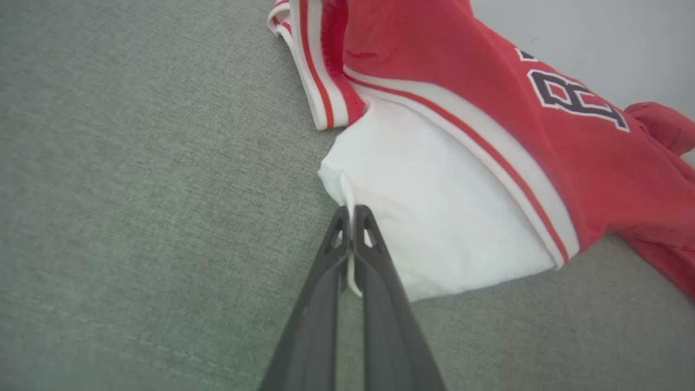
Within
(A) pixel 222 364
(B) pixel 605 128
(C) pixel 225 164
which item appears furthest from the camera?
(B) pixel 605 128

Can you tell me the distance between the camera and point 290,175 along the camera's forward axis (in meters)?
0.127

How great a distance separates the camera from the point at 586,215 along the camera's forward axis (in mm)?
138

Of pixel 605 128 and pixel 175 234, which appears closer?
pixel 175 234

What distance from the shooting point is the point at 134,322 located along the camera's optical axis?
9.6 centimetres

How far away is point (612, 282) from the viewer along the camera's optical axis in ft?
0.524

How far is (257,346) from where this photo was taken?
0.103 metres

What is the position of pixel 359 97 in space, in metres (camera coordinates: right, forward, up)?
(0.007, 0.137, 0.058)

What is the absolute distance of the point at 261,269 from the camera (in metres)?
0.110

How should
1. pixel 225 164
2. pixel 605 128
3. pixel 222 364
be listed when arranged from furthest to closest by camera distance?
1. pixel 605 128
2. pixel 225 164
3. pixel 222 364

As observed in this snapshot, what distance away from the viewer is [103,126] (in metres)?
0.111

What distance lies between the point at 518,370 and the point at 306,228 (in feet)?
0.398

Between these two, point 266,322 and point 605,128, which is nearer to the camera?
point 266,322

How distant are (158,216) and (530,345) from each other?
0.182 meters

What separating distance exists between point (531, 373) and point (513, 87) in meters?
0.136

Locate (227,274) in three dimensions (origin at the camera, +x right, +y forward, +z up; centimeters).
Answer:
(-4.9, 10.7, -2.7)

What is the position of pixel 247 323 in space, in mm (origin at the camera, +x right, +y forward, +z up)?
(-40, 104, -46)

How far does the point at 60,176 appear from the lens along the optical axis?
0.330 feet

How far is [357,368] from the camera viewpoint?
0.106 meters

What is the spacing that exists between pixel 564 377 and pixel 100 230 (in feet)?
0.729

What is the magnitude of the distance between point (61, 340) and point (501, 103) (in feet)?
0.676

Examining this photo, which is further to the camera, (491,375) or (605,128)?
(605,128)

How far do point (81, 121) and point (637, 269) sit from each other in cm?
33.9
